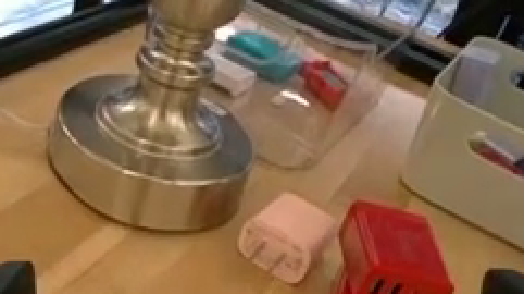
From the lens, the pink charger is about 39.4 cm away.
The pink charger at (285, 234) lies at a distance from the red block at (403, 286) of about 7.5 cm.
A grasp on the pink charger requires a jaw opening of about 4.1 cm.
Looking through the camera, the red block at (403, 286) is about 34.3 cm away.
